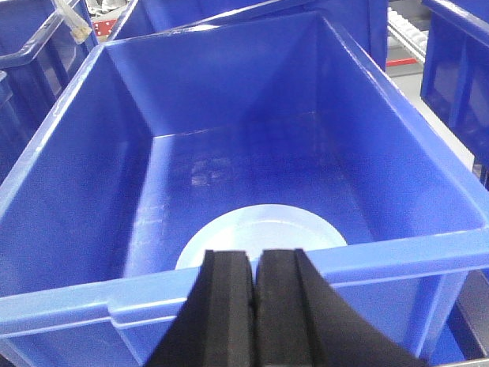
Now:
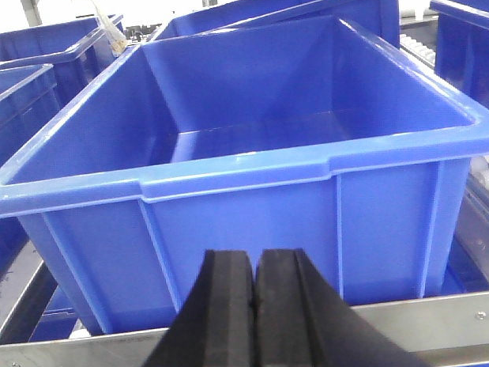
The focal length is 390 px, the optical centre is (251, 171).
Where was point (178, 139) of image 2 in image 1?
[153, 146]
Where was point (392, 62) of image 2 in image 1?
[385, 101]
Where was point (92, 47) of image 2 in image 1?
[51, 40]
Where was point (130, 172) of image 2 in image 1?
[97, 290]
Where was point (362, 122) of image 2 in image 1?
[350, 142]
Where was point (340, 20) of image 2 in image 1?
[326, 21]
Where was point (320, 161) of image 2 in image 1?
hidden
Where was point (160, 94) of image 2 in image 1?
[131, 98]
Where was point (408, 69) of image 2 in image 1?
[404, 117]
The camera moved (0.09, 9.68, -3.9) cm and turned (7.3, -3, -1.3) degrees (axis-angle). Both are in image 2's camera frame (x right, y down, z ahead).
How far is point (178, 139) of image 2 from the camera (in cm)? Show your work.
In image 1: (153, 146)
Lens distortion: small
Corrected for the turn = (153, 146) rotated by (-7.3, 3, 1.3) degrees = (175, 194)
Parallax in y = 194 - 139 = 55 px
Pixels from centre = 194 - 171 = 23 px
Depth = (focal length × move down - pixels from centre × move ahead) / parallax = (390 × 9.68 - 23 × (-3.9)) / 55 = (3775.2 - (-89.7)) / 55 = 3864.9 / 55 = 70.3 cm
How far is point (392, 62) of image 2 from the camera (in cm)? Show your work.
In image 1: (385, 101)
Lens distortion: small
Corrected for the turn = (385, 101) rotated by (-7.3, 3, 1.3) degrees = (407, 154)
Parallax in y = 154 - 62 = 92 px
Pixels from centre = 154 - 171 = -17 px
Depth = (focal length × move down - pixels from centre × move ahead) / parallax = (390 × 9.68 - (-17) × (-3.9)) / 92 = (3775.2 - 66.3) / 92 = 3708.9 / 92 = 40.3 cm
